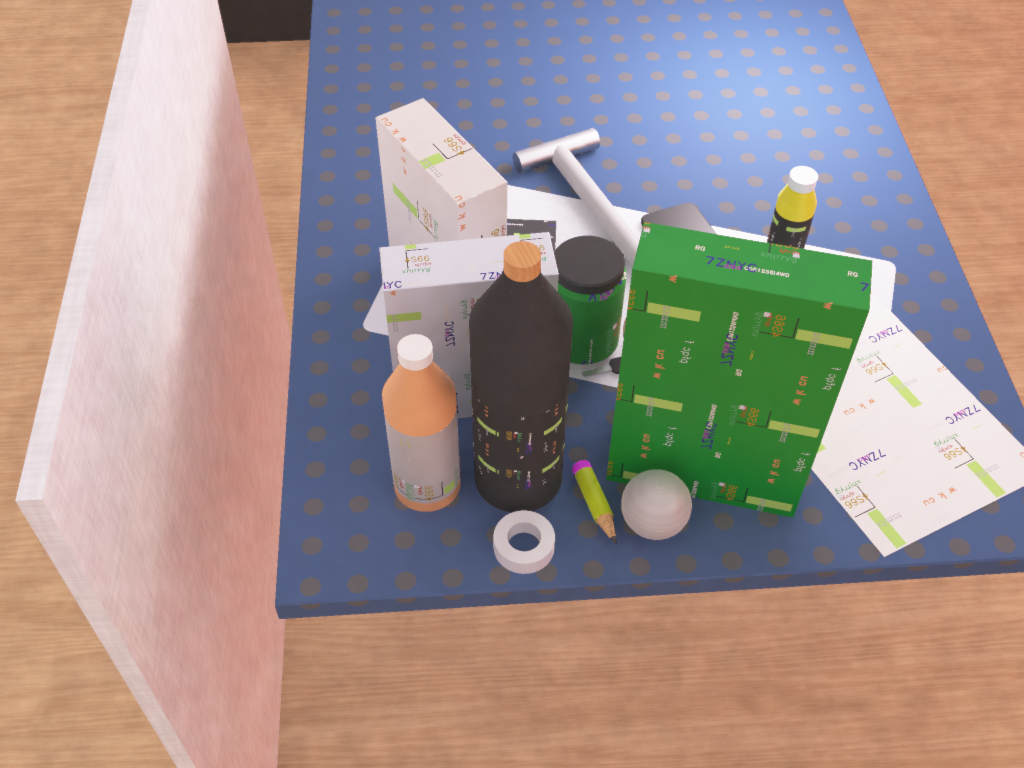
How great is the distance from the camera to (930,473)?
115.5 centimetres

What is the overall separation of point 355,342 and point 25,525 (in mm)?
1202

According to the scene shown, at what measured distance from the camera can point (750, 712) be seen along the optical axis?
1933 mm

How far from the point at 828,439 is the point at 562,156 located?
491 millimetres

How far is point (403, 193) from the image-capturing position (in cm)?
120.7

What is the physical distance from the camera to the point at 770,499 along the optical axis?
110.6cm

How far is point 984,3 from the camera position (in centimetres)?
324.9

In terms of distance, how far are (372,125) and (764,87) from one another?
0.529 m

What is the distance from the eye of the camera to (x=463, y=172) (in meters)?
1.125

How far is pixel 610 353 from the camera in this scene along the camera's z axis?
1.239 m

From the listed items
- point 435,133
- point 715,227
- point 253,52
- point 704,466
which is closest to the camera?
point 704,466

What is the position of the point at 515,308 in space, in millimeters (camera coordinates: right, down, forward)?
(3, -61, 924)

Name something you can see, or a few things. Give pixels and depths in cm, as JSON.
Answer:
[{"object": "jar", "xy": [592, 294], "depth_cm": 115.3}, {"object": "bottle", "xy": [422, 428], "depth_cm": 101.7}]

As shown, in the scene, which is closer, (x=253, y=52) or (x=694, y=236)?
(x=694, y=236)

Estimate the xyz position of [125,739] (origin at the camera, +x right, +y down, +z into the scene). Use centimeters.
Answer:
(-63.9, 58.8, 189.7)

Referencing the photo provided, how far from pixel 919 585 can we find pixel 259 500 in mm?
1186

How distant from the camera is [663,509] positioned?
105.7cm
